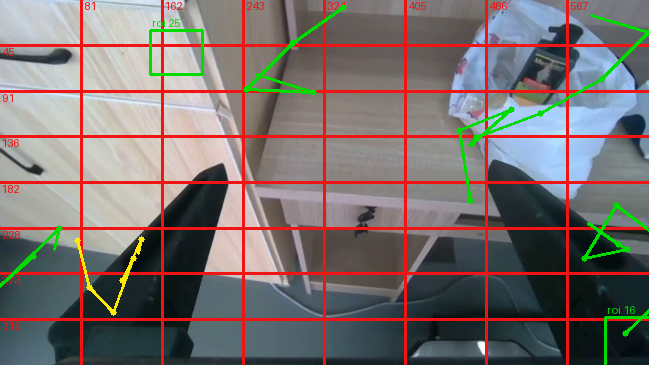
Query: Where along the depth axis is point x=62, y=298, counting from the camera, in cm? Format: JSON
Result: {"answer_cm": 113.3}
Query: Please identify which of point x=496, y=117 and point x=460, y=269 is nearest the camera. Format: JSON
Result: {"answer": "point x=496, y=117"}
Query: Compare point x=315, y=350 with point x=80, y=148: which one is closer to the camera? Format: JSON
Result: {"answer": "point x=80, y=148"}
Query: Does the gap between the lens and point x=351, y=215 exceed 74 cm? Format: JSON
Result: {"answer": false}
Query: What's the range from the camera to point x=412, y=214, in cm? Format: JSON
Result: {"answer_cm": 52.8}
